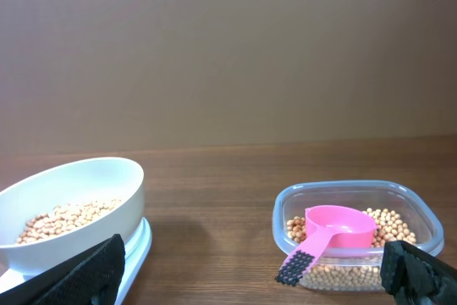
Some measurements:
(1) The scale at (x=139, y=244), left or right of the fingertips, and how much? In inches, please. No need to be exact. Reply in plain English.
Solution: To line the gripper up with the scale at (x=139, y=244), it needs to move 6 in to the left.
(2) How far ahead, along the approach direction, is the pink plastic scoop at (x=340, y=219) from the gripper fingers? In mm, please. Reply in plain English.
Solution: In the gripper's forward direction, the gap from the tips to the pink plastic scoop at (x=340, y=219) measures 191 mm.
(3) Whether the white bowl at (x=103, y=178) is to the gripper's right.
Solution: No.
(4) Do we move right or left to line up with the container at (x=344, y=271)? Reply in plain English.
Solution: Relative to the end effector, the container at (x=344, y=271) falls on the right.
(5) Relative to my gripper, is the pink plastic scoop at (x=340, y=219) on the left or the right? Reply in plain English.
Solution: To line up with the pink plastic scoop at (x=340, y=219), the gripper must shift right.
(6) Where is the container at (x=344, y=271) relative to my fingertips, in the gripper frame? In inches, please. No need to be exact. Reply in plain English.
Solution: In the end effector's frame, the offset from the fingertips to the container at (x=344, y=271) is 3 in to the right, 5 in down and 5 in forward.
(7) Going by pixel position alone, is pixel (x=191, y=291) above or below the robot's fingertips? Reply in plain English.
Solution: In the photo, pixel (x=191, y=291) is below the robot's fingertips.
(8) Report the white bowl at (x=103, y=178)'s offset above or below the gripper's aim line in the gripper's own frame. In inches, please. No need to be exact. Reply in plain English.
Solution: The up/down offset of the white bowl at (x=103, y=178) from the tool axis, in the tool frame, is 5 in down.
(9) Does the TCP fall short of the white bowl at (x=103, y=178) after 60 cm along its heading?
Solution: No.
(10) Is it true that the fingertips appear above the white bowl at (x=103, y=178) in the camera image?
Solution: No.
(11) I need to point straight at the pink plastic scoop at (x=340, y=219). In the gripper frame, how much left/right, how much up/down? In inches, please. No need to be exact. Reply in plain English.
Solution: Aligning the claw with the pink plastic scoop at (x=340, y=219) in the end effector's frame takes 4 in to the right and 5 in down.
